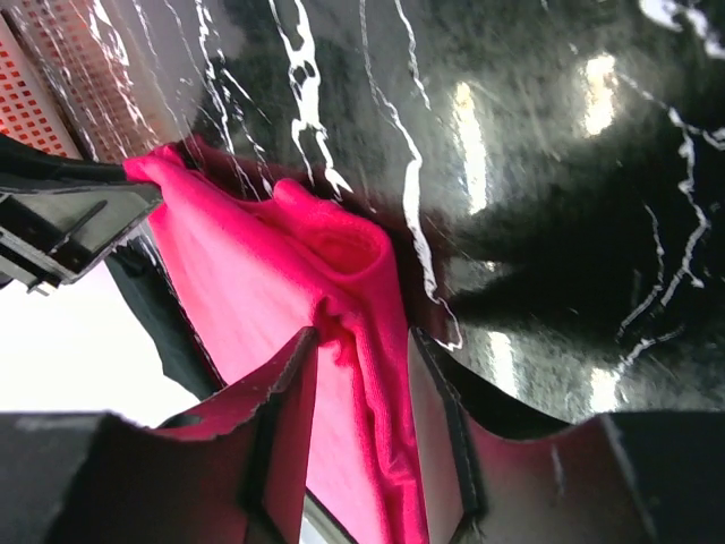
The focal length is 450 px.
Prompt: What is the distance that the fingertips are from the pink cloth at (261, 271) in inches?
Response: 1.9 inches

